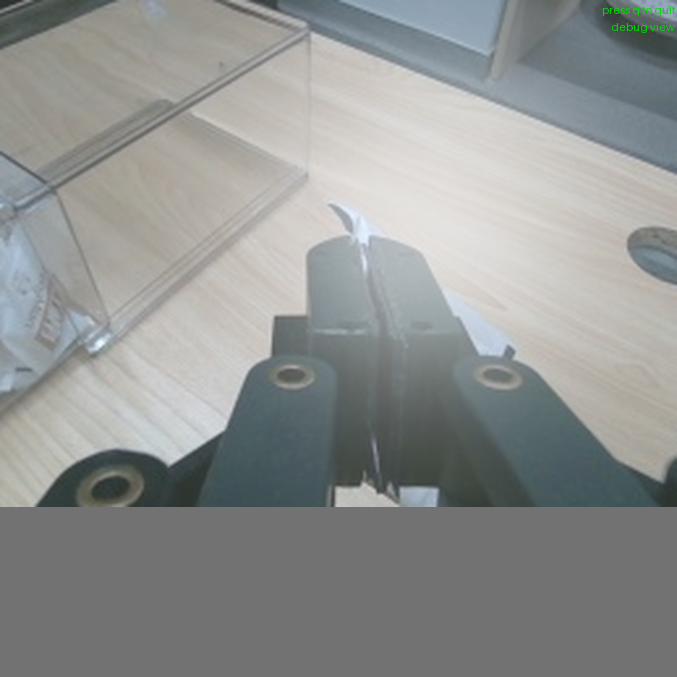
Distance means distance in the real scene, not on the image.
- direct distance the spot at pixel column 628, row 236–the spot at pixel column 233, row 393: 267 millimetres
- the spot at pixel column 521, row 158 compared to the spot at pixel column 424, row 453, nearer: The spot at pixel column 424, row 453
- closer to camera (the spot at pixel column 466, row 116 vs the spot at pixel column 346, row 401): The spot at pixel column 346, row 401
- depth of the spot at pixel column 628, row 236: 373 millimetres
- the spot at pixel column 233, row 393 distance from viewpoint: 285 millimetres
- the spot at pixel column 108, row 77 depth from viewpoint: 403 millimetres
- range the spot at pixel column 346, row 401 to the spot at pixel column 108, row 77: 394 millimetres
